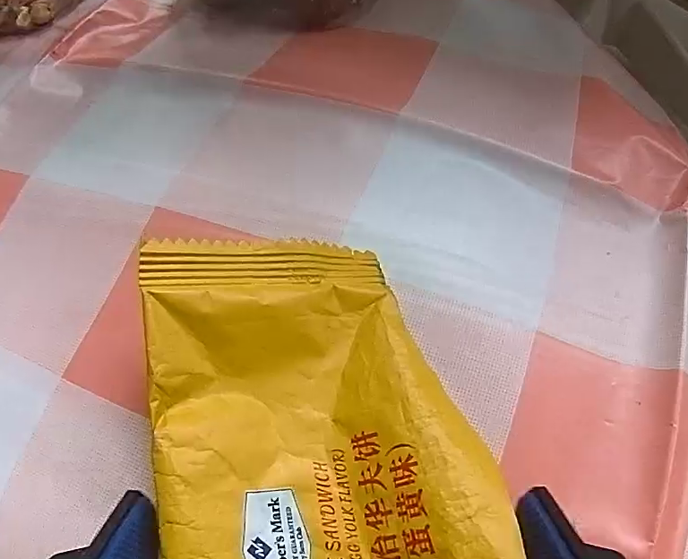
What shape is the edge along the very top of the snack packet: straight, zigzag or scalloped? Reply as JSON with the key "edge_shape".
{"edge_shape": "zigzag"}
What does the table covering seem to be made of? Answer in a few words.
Thin plastic sheeting
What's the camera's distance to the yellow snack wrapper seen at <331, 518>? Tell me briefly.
Looks like 4.1 inches.
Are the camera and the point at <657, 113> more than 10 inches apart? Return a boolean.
False
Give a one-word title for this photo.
Snack
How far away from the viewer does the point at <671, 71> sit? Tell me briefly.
Looks like 18.0 inches.
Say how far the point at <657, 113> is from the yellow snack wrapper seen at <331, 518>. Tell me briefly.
Somewhere around 7.5 inches.
